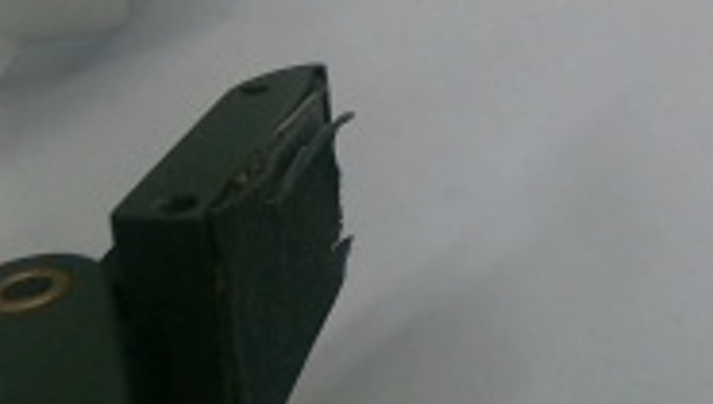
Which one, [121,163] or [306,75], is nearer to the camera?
[306,75]

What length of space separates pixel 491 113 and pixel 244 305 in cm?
8.7

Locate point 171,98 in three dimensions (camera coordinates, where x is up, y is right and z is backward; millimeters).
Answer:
(18, -31, -154)

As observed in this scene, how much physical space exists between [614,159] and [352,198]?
49 mm

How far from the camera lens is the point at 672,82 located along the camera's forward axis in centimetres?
16.2

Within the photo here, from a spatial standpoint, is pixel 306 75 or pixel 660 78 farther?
pixel 660 78

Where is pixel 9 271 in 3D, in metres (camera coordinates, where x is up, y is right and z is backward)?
(-0.006, -0.030, -0.082)

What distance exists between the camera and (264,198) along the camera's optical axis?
84mm

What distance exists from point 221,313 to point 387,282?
0.062 metres

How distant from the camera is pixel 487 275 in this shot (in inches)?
5.43

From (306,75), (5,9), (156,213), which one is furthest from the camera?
(5,9)

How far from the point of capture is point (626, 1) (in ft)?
0.569

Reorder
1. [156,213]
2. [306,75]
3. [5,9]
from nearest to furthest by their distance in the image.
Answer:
[156,213] < [306,75] < [5,9]

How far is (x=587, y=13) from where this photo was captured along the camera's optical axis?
0.561ft

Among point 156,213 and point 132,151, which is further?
point 132,151

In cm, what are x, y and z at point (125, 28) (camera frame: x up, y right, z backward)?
(3.2, -4.1, -16.2)

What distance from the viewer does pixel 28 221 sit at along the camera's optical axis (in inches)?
5.52

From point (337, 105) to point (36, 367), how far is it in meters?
0.093

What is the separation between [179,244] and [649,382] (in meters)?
0.085

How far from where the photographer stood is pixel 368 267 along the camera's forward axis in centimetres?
13.8

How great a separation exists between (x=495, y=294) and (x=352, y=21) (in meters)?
0.063

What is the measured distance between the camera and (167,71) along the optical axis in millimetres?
157

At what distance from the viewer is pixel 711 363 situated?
131 millimetres
